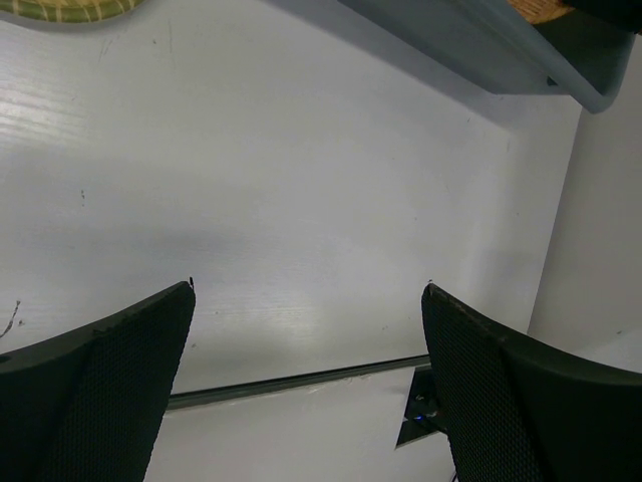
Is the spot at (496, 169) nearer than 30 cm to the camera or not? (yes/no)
No
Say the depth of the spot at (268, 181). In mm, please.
371 mm
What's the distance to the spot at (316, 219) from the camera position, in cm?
41.5 cm
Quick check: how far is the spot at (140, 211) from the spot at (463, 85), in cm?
43.6 cm
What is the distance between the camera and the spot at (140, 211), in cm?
30.8 cm
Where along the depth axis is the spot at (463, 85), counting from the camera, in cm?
52.1 cm
